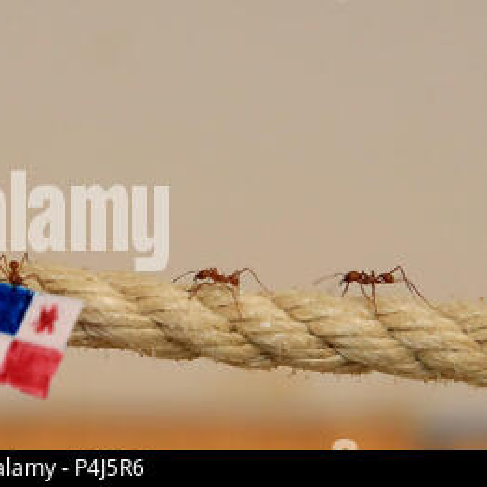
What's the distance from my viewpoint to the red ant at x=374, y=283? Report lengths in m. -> Around 0.185 m
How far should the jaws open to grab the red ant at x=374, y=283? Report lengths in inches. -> Around 0.2 in
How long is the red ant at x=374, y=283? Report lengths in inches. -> Around 0.6 in
